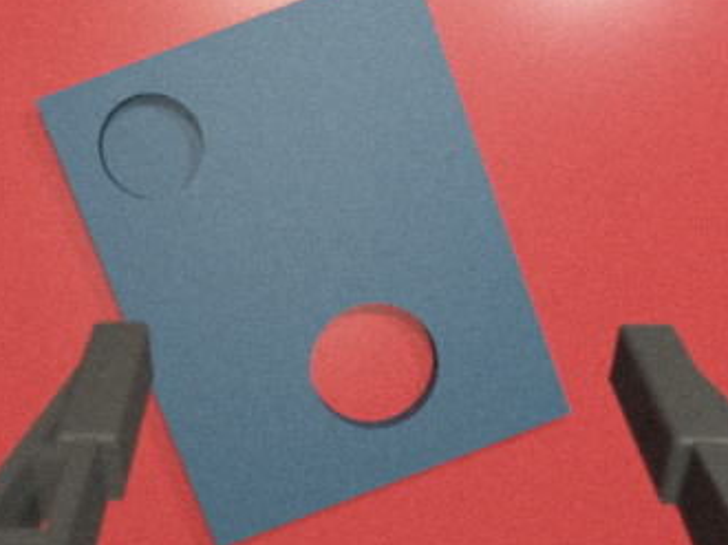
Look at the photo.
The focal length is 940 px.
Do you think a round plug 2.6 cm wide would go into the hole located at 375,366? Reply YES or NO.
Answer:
YES.
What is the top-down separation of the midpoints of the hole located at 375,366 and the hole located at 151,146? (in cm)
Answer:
12.5
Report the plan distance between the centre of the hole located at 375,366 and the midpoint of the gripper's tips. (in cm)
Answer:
5.8
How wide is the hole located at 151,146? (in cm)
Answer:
4.1
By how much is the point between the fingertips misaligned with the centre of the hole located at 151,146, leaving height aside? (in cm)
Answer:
7.1
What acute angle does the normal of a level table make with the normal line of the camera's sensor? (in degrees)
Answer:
9
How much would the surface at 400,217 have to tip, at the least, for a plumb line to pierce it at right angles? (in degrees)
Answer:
0
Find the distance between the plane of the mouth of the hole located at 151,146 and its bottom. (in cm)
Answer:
1.1
